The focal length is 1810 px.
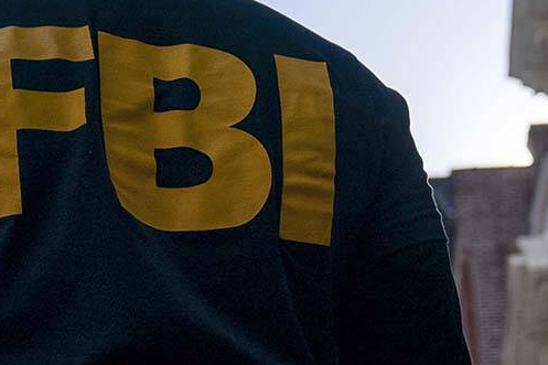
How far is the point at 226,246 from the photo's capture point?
9.98ft

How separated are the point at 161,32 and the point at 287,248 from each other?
49cm

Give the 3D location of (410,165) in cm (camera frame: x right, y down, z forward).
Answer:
(26, -3, 354)

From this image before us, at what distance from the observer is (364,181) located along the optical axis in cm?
339

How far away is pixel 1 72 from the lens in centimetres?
319

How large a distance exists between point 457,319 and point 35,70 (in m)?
0.91

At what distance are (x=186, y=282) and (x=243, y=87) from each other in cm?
46

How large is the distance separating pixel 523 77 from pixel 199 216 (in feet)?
70.3

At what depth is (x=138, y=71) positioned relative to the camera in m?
3.24

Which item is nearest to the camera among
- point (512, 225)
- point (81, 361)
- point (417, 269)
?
point (81, 361)

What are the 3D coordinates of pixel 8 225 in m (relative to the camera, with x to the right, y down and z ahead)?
(-0.44, 0.07, 3.01)

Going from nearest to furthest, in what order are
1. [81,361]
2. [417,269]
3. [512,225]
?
[81,361]
[417,269]
[512,225]

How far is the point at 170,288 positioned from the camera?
293cm

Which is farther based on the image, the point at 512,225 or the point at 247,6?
the point at 512,225

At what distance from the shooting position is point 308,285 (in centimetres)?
318

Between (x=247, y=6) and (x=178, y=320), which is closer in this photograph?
(x=178, y=320)

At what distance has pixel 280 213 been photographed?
125 inches

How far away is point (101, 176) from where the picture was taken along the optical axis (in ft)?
9.99

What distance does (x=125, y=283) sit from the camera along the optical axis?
115 inches

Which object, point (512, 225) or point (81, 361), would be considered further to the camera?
point (512, 225)

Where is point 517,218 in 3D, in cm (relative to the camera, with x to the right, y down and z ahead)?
(509, 77, 3846)

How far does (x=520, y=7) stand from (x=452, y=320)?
20.3 m

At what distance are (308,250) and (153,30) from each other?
511mm
